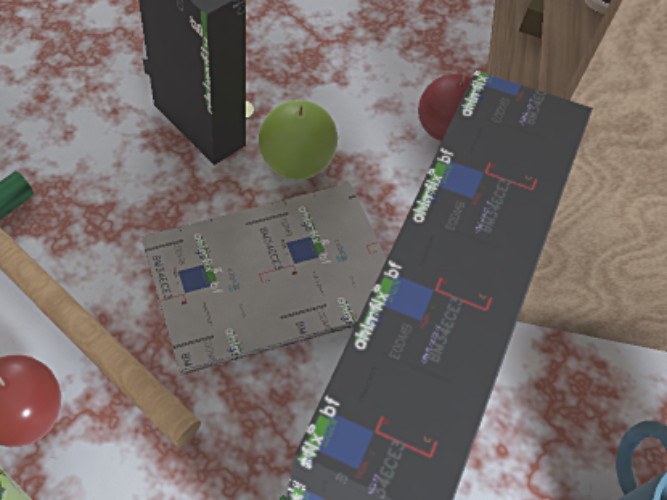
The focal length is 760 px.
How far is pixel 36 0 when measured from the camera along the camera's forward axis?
0.772 meters

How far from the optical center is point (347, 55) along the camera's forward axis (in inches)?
30.15

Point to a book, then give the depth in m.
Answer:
(264, 277), 0.610 m

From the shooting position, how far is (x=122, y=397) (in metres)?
0.552

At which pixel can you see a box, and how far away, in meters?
(193, 44), 0.576 meters

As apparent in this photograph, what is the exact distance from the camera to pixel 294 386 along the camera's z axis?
1.877 feet

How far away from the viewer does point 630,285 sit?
1.827 feet

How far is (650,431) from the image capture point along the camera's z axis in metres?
0.495

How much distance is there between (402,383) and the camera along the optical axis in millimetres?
285

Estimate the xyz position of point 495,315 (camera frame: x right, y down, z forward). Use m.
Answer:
(0.061, 0.026, 0.305)

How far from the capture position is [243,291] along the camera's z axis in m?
0.601
